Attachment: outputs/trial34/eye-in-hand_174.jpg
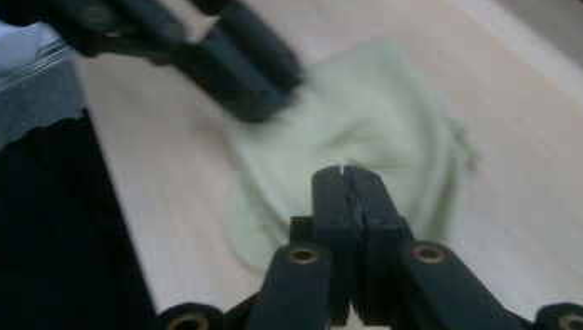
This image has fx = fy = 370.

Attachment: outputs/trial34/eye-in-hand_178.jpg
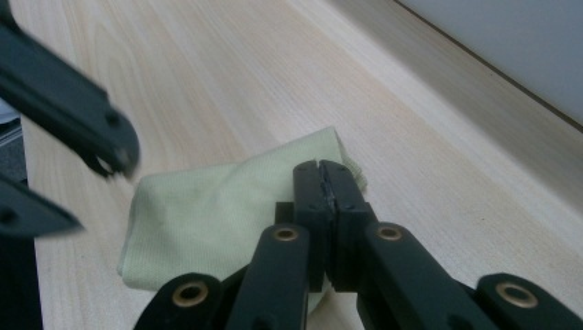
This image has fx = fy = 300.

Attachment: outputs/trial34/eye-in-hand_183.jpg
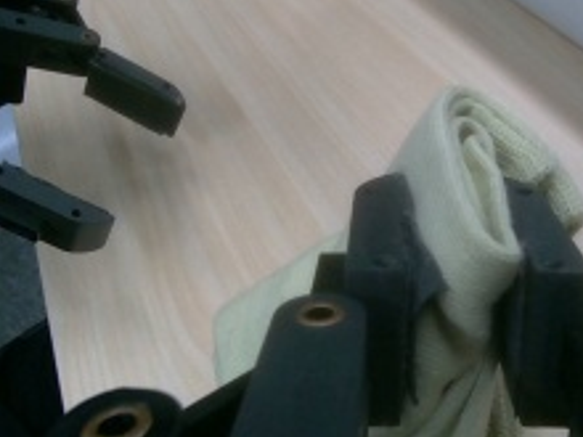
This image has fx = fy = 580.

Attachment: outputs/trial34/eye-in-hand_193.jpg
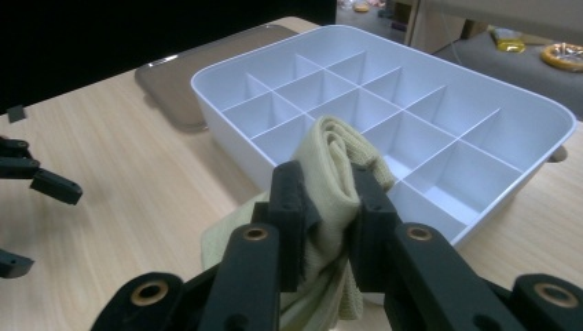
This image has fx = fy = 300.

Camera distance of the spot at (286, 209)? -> 7.5 centimeters
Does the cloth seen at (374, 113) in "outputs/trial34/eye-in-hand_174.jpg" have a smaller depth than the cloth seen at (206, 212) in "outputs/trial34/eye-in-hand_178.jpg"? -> no
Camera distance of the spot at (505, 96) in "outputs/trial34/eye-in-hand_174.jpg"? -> 15.8 centimeters
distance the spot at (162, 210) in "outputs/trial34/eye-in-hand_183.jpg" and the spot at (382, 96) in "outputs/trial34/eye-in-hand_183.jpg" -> 10.8 centimeters
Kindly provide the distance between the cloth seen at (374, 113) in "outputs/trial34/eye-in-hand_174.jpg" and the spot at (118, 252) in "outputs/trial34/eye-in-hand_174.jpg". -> 20.4 centimeters
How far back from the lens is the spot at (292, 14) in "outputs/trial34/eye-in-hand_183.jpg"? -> 31.2 centimeters
